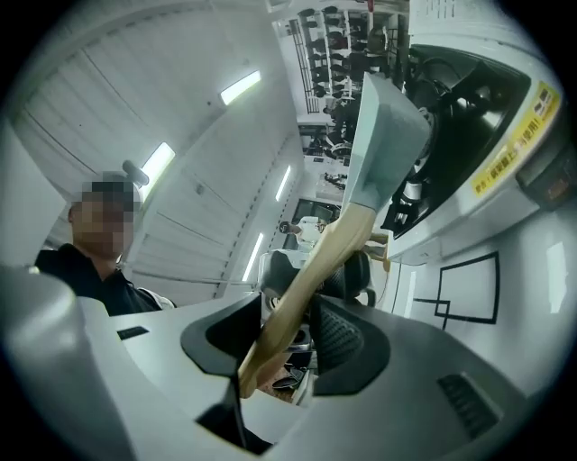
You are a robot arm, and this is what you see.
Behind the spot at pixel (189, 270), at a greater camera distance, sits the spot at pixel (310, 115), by 1.4 m.
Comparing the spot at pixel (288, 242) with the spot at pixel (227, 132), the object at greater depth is the spot at pixel (288, 242).
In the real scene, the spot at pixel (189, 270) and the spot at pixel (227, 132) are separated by 2.6 m, point to point.
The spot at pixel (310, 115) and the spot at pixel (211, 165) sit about 3.5 m from each other.
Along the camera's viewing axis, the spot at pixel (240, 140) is 2.4 m out.
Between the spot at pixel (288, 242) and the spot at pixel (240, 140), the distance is 3.8 m.
